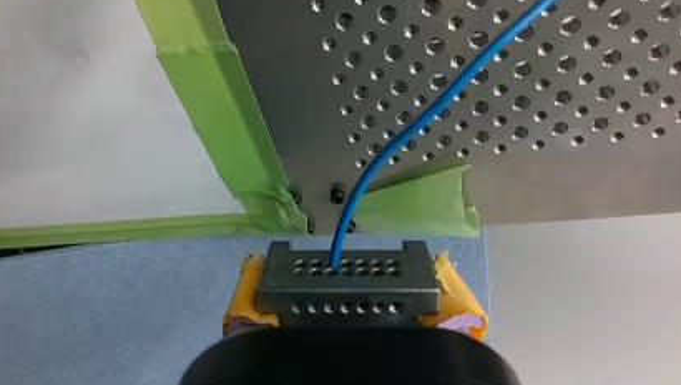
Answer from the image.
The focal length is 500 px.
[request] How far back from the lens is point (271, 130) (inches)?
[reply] Its depth is about 11.6 inches.
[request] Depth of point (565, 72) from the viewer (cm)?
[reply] Roughly 24.8 centimetres from the viewpoint.
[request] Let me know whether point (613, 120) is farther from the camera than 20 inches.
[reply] No.
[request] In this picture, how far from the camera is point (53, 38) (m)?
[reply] The camera is 0.267 metres from point (53, 38).
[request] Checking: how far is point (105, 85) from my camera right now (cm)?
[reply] That's 28.5 centimetres.
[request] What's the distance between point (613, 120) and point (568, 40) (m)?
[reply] Best guess: 0.058 metres.
